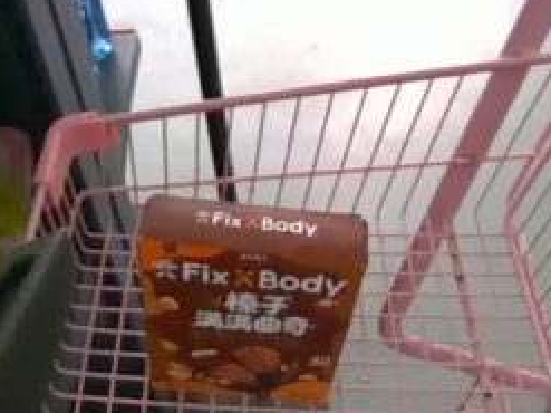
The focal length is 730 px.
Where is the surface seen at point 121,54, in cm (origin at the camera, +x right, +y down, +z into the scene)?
(-20.9, -20.4, 102.4)

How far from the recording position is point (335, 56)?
1999mm

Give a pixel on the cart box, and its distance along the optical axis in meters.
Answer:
[253, 298], 0.453 meters

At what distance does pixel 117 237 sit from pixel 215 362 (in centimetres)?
20.2

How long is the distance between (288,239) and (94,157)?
0.884 feet

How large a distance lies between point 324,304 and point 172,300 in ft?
0.315

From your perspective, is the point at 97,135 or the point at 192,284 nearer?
the point at 192,284

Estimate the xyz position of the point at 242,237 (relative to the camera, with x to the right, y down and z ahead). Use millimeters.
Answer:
(-19, 19, 430)

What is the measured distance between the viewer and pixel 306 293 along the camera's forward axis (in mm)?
448

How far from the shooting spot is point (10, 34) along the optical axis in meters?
0.605

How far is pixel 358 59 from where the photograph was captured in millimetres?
1986

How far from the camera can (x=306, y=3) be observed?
85.53 inches

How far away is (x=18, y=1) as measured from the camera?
592 mm

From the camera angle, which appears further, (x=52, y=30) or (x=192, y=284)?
(x=52, y=30)

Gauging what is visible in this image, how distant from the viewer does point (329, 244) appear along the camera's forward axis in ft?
1.429

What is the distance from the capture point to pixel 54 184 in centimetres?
55.8

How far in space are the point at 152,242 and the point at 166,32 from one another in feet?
5.454
